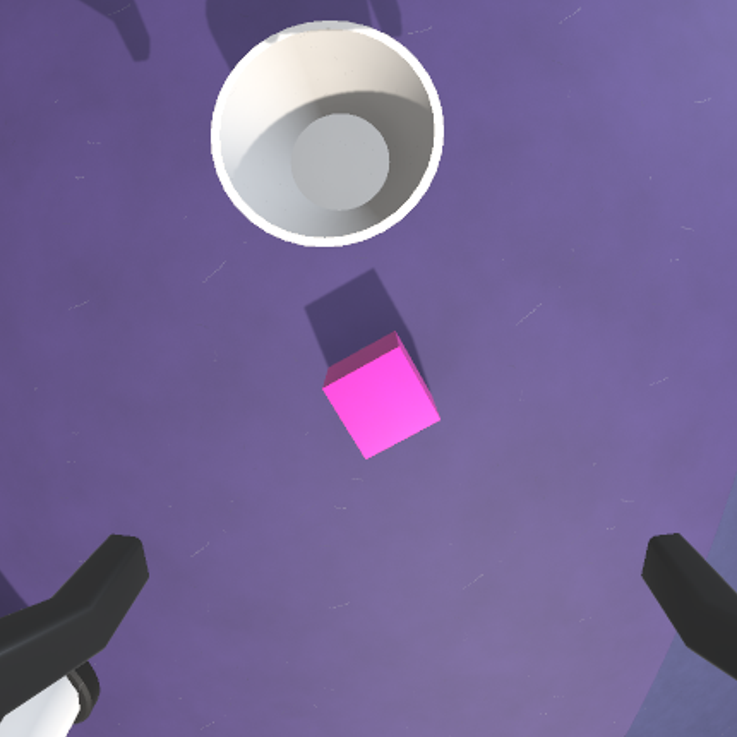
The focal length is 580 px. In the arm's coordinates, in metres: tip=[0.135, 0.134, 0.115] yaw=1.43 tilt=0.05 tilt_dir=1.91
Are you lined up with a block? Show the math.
Block: at (379, 395)
Going straight down, the gripper lands at: (380, 381)
Gap right in the picture: about 0.000 m
Gap up in the picture: about -0.006 m
Picture right, in the arm's axes = (cos(yaw), sin(yaw)) = (cos(1.43), sin(1.43)) = (0.140, 0.990)
Picture up, in the arm's axes = (-sin(yaw), cos(yaw)) = (-0.990, 0.140)
Move = gap right * picture right + gap up * picture up = 0.000 * (0.140, 0.990) + (-0.006) * (-0.990, 0.140) = (0.006, -0.001) m
Target = tip + move = (0.135, 0.134) + (0.006, -0.001) = (0.141, 0.133) m
Distance to move = sqrt(0.006^2 + (-0.001)^2) = 0.006 m
Lined up (within 0.02 m)? 0.006 < 0.02, so yes
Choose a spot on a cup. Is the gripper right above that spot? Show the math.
Cup: at (326, 134)
Going straight down, the gripper lands at: (380, 381)
Gap right in the picture: about -0.025 m
Gap up in the picture: about 0.112 m
Picture right, in the arm's axes = (cos(yaw), sin(yaw)) = (cos(1.43), sin(1.43)) = (0.140, 0.990)
Picture up, in the arm's axes = (-sin(yaw), cos(yaw)) = (-0.990, 0.140)
Move = gap right * picture right + gap up * picture up = -0.025 * (0.140, 0.990) + 0.112 * (-0.990, 0.140) = (-0.114, -0.009) m
Target = tip + move = (0.135, 0.134) + (-0.114, -0.009) = (0.021, 0.125) m
Distance to move = sqrt((-0.114)^2 + (-0.009)^2) = 0.114 m
Lined up (within 0.02 m)? 0.114 >= 0.02, so no
